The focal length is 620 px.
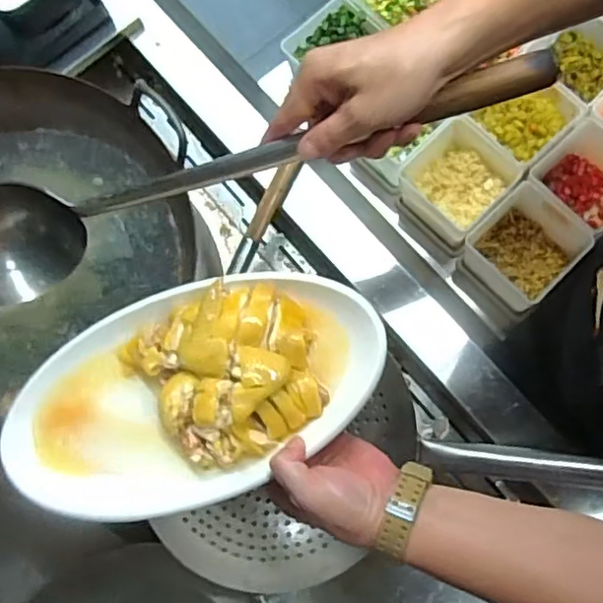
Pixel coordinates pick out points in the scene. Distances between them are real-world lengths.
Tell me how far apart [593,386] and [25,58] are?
0.789 m

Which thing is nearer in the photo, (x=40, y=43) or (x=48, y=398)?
(x=48, y=398)

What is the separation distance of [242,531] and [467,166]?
1.697 feet

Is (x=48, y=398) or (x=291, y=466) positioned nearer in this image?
(x=291, y=466)

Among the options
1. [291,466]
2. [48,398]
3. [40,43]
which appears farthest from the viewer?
[40,43]

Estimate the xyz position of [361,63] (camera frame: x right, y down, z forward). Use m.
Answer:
(0.043, -0.165, 0.414)

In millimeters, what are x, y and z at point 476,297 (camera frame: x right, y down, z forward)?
(234, -9, 790)

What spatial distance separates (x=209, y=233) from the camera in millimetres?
869

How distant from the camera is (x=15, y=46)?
32.14 inches

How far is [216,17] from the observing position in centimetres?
192.4

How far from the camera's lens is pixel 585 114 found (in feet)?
2.383

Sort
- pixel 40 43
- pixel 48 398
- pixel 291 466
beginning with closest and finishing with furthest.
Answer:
pixel 291 466
pixel 48 398
pixel 40 43

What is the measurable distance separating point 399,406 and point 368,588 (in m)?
0.214

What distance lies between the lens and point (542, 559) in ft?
1.442

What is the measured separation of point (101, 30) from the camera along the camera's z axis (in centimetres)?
83.6

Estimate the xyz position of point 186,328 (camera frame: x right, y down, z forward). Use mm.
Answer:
(-95, 21, 555)

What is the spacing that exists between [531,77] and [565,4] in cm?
5.9

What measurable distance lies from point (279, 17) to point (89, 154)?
139.3 cm

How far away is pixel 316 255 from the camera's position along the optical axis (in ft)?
2.609

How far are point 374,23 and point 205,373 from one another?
51.7 centimetres

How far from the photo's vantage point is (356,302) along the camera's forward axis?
54.9 centimetres

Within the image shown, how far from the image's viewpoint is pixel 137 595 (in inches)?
29.91

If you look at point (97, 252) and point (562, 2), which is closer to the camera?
point (562, 2)
